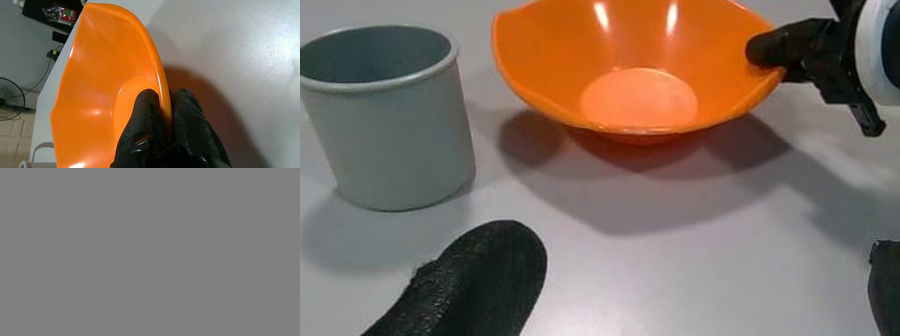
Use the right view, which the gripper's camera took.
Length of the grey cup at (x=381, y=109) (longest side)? 10.6 cm
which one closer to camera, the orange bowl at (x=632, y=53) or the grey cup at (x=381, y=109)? the grey cup
